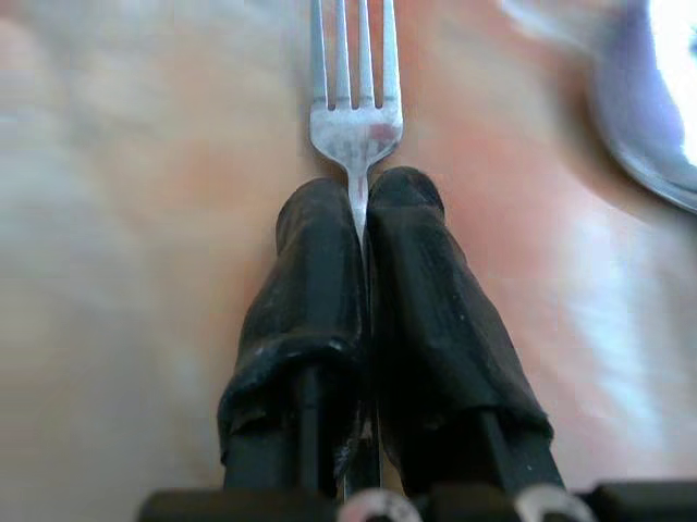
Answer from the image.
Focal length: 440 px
**What's the depth to the silver fork at 355,125?**
about 0.111 metres

**In terms of distance to the camera, which is greater: point 675,388 or point 43,46?**
point 43,46

**How far does point 171,278 lie from the point of view of this shot?**
about 0.096 metres

**Depth estimate for point 277,58, please.**
about 0.120 metres

**Are the camera and point 156,127 separated by more than 0.049 metres?**
yes

